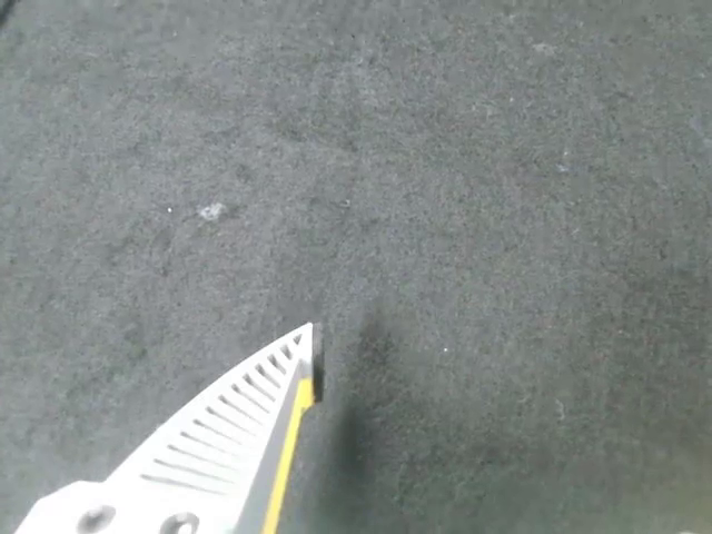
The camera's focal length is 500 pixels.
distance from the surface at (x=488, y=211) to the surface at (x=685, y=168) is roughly 2.5in
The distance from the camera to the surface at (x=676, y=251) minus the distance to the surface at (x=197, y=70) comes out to -1.1in.
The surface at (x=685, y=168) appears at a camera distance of 6.3in.
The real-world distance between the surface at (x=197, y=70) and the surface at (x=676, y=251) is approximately 6.5in.
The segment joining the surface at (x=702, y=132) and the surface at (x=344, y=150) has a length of 4.6in.
